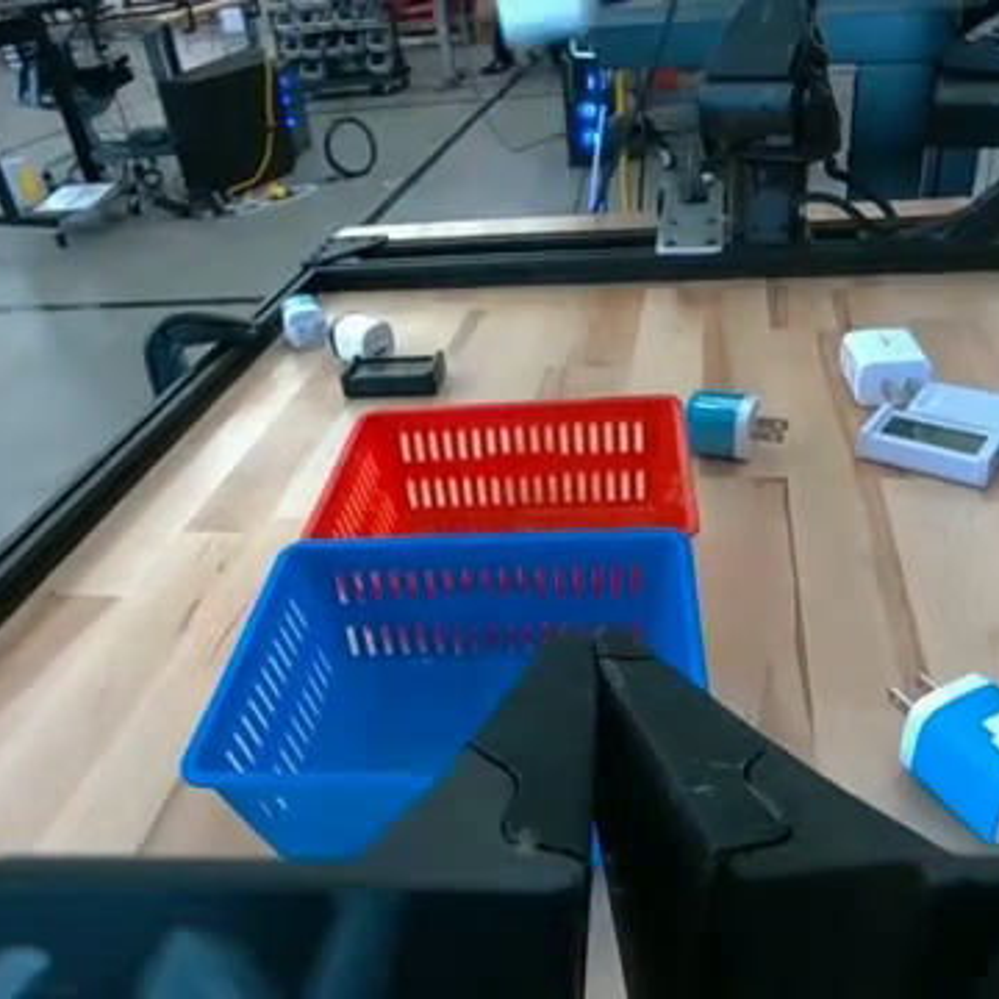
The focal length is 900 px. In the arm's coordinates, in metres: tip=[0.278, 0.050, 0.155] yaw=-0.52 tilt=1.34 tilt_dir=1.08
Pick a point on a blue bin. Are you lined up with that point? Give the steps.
Blue bin: pixel (398, 625)
Going straight down, the gripper lands: below the picture
Gap right in the picture ≈ -0.072 m
Gap up in the picture ≈ 0.190 m
Picture right, in the arm's axes = (cos(yaw), sin(yaw)) = (cos(-0.52), sin(-0.52)) = (0.868, -0.497)
Picture up, in the arm's axes = (-sin(yaw), cos(yaw)) = (0.497, 0.868)
Move = gap right × picture right + gap up × picture up = -0.072 × (0.868, -0.497) + 0.190 × (0.497, 0.868) = (0.032, 0.201) m
Goal = tip + move = (0.278, 0.050) + (0.032, 0.201) = (0.310, 0.251) m
Length of the move = √(0.032² + 0.201²) = 0.204 m
Lined up (within 0.02 m)? 0.204 ≥ 0.02, so no
